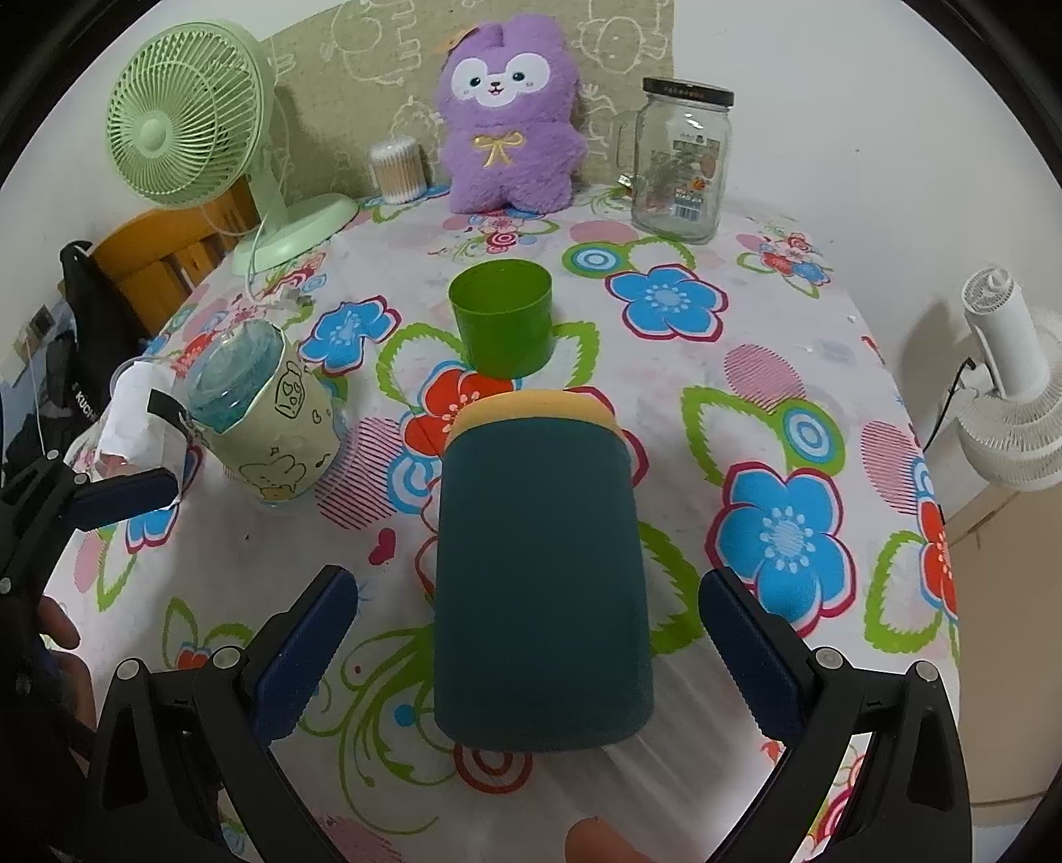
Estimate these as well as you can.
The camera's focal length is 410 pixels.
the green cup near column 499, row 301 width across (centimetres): 4.6
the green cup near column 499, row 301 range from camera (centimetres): 21.1
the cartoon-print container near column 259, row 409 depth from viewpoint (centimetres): 13.3
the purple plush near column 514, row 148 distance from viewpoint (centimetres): 28.2
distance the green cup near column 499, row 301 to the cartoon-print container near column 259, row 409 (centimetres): 13.5
